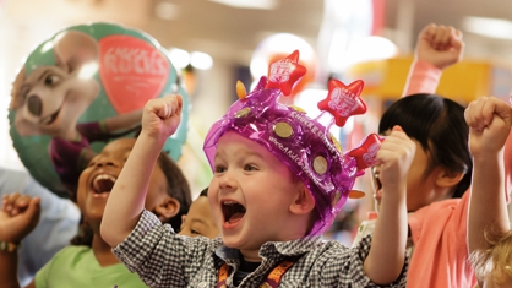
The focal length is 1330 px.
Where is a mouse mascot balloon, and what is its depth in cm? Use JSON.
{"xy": [86, 98], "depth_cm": 306.9}
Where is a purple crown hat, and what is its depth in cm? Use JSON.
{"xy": [299, 136], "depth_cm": 213.4}
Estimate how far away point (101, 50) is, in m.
3.101
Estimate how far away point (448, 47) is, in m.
3.043
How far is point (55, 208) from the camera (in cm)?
329.4
